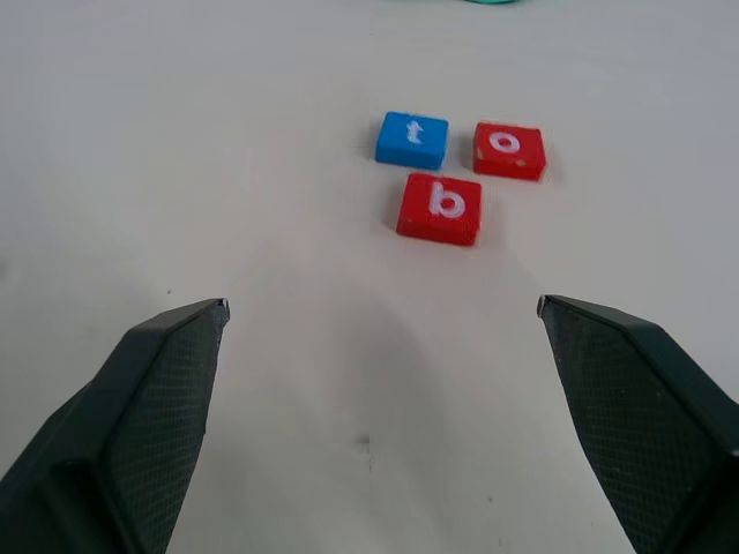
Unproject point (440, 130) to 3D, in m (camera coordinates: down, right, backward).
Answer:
(-0.066, 0.035, -0.208)

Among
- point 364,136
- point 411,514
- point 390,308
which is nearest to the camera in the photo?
point 411,514

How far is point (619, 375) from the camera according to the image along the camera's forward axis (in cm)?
7.4

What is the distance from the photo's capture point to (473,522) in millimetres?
118

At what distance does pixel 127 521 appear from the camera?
0.061 metres

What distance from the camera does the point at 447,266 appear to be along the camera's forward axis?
174 mm

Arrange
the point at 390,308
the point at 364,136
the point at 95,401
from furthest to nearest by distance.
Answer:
1. the point at 364,136
2. the point at 390,308
3. the point at 95,401

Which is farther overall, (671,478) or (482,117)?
(482,117)

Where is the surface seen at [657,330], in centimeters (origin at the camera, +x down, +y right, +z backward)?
(0.9, 4.9, -7.5)

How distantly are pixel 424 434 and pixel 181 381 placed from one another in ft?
0.255

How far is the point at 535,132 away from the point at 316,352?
146mm

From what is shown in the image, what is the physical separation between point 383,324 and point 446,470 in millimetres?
50

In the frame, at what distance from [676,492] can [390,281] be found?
115 mm

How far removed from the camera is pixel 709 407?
2.38 inches

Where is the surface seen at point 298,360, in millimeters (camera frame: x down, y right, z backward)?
(27, -20, -144)

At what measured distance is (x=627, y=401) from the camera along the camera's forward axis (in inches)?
2.81

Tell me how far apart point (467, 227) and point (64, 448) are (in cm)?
14.5

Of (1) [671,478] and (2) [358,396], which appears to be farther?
(2) [358,396]

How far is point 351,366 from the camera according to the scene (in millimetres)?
144

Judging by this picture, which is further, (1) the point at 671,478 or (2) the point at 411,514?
(2) the point at 411,514

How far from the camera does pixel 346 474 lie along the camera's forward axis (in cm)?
12.6

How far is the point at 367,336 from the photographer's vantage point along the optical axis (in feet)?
0.496

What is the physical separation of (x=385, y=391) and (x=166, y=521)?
78 millimetres
